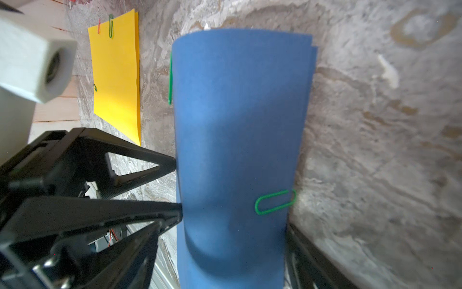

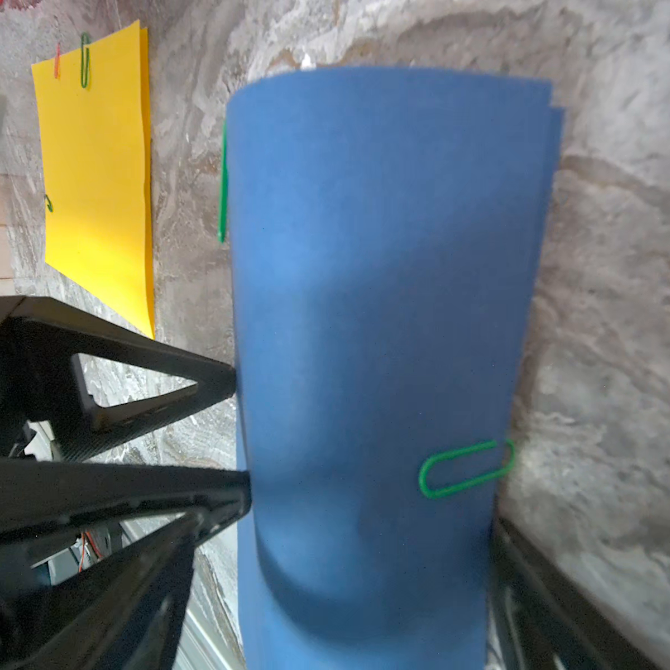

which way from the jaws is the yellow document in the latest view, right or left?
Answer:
Left
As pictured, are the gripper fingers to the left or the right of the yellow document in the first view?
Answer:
Right
